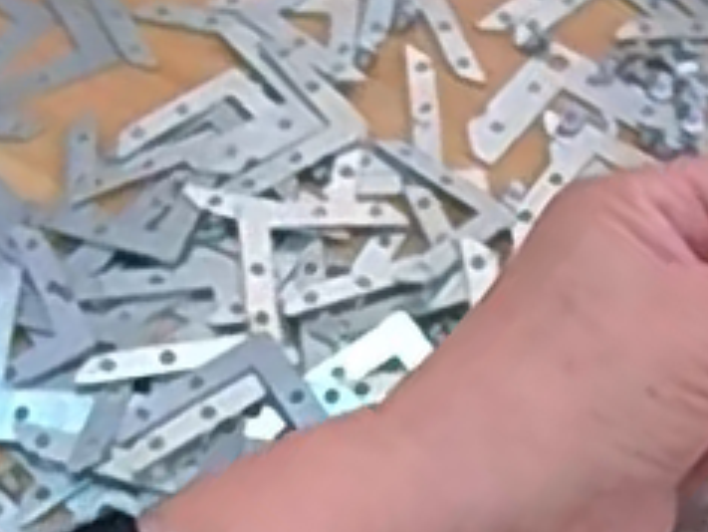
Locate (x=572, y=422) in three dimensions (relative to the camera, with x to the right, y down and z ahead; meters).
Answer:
(0.038, 0.027, 0.293)

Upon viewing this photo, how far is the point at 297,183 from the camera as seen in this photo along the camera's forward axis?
1.401 ft

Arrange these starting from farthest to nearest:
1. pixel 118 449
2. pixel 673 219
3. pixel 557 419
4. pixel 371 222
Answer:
pixel 371 222, pixel 118 449, pixel 673 219, pixel 557 419

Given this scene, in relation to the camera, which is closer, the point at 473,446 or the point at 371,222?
the point at 473,446

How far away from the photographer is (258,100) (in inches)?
17.46

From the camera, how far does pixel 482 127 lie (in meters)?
0.441

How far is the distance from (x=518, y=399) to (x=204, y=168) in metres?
0.159

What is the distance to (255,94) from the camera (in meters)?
0.444

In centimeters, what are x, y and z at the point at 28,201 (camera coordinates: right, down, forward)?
(-8.3, -1.6, 42.4)

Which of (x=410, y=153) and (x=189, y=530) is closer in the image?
(x=189, y=530)

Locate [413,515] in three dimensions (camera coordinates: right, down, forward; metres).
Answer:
(0.010, 0.043, 0.291)

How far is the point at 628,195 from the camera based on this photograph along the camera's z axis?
32.6 centimetres

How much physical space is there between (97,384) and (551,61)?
0.156m

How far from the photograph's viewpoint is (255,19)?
46.3 cm

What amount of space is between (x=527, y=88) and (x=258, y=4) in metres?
0.080

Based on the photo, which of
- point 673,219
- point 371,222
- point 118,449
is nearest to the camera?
point 673,219

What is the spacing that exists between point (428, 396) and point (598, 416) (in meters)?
0.030

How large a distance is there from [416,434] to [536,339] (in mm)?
27

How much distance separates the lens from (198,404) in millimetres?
381

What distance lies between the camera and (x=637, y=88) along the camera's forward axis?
0.450m

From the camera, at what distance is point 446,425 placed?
296mm

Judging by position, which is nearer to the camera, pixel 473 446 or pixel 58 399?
pixel 473 446

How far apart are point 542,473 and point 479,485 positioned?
0.036 feet
